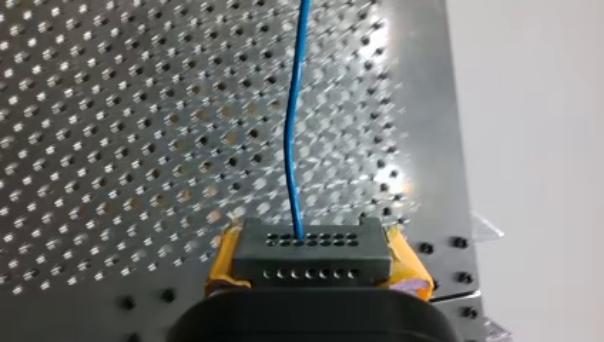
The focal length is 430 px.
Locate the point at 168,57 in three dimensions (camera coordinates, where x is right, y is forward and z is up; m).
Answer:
(-0.104, 0.332, 0.097)

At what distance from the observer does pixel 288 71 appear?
0.341 meters

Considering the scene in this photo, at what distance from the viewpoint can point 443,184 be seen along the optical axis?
1.179 feet

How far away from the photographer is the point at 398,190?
13.98 inches

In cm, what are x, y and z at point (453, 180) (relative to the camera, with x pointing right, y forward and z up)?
(12.5, 36.0, 0.2)

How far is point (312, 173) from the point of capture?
0.348 m

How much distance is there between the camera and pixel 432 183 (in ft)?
1.175

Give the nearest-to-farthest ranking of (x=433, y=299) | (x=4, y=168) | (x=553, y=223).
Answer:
(x=4, y=168)
(x=433, y=299)
(x=553, y=223)

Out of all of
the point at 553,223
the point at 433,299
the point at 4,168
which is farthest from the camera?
the point at 553,223

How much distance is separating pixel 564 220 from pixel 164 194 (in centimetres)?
35.4

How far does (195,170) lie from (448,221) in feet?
0.694

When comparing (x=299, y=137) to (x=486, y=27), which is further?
(x=486, y=27)

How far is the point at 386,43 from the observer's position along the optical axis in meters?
0.350

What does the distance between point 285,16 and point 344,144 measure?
11.1cm

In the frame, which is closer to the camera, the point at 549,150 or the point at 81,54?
the point at 81,54

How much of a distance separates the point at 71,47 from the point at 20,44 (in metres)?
0.037

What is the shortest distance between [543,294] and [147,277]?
351 mm

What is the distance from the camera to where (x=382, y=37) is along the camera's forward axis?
0.349 metres

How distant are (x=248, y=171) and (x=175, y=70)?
96mm

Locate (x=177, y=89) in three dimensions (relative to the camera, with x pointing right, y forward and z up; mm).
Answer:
(-98, 333, 73)

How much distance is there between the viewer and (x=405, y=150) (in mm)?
355

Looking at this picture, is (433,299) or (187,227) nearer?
(187,227)

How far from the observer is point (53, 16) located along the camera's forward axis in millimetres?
322
